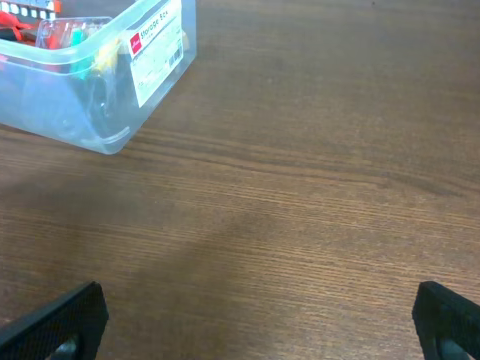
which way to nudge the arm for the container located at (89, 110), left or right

left

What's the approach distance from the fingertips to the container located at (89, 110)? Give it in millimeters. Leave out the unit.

144

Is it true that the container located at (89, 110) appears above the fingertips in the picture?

yes

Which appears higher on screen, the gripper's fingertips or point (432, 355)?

the gripper's fingertips

